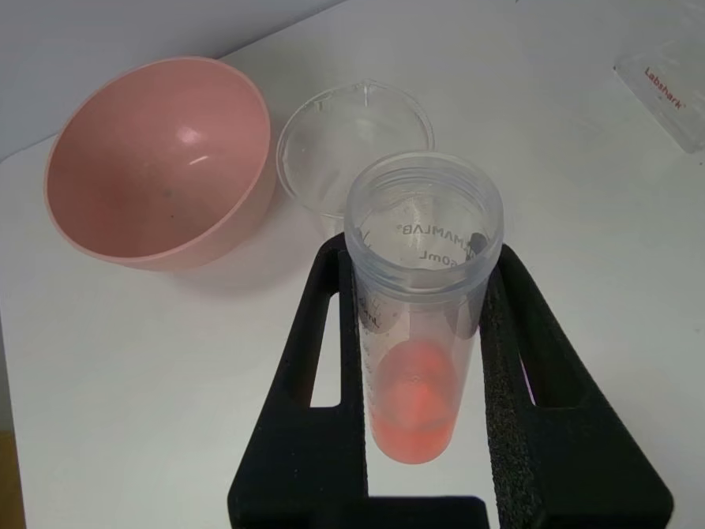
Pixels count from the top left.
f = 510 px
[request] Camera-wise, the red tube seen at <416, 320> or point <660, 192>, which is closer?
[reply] red tube seen at <416, 320>
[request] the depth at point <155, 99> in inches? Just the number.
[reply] 14.3
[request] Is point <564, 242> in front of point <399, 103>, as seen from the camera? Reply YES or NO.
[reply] NO
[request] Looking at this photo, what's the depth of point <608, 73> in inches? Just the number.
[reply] 14.4
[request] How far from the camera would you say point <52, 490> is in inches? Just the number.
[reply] 13.3
